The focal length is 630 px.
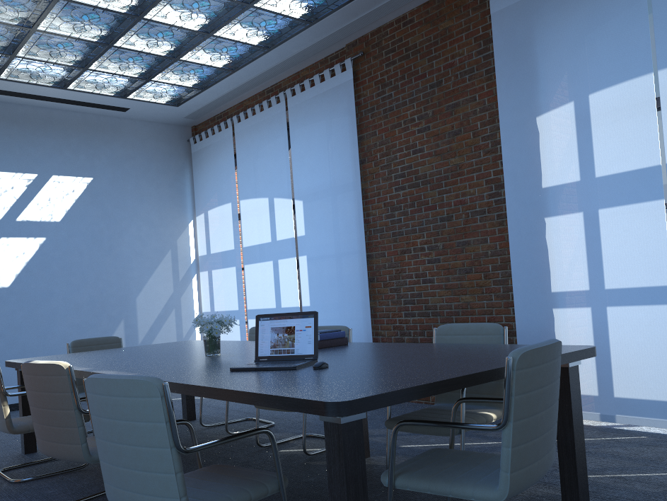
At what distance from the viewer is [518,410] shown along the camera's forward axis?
230 centimetres

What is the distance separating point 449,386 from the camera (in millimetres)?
2425

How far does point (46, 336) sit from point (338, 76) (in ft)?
16.7

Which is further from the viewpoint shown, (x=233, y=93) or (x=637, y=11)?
(x=233, y=93)

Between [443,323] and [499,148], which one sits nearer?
[499,148]

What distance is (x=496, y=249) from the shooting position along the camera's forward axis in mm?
5686

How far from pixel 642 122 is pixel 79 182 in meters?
7.13

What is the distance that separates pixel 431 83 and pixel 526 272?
216cm

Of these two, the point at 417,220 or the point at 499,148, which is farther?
the point at 417,220

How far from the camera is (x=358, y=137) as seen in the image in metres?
7.07

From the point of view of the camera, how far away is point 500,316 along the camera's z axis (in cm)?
566

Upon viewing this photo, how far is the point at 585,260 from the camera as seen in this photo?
497 centimetres

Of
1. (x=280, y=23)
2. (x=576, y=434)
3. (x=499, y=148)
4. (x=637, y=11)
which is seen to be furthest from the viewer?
(x=280, y=23)

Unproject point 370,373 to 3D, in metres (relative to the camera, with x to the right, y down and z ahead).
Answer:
(0.17, 0.55, 2.77)

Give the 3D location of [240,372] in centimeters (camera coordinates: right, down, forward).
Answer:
(-47, 62, 318)

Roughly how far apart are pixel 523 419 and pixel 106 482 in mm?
1689

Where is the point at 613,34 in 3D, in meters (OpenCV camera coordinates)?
(2.11, -1.63, 4.81)

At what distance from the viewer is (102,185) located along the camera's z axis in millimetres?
8986

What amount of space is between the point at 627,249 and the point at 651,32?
72.0 inches

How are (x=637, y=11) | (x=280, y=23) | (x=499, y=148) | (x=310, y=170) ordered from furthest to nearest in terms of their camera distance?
1. (x=310, y=170)
2. (x=280, y=23)
3. (x=499, y=148)
4. (x=637, y=11)

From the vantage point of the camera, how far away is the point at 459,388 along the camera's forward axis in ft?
8.08

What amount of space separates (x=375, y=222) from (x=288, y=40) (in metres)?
2.22

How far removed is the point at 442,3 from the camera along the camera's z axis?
616cm
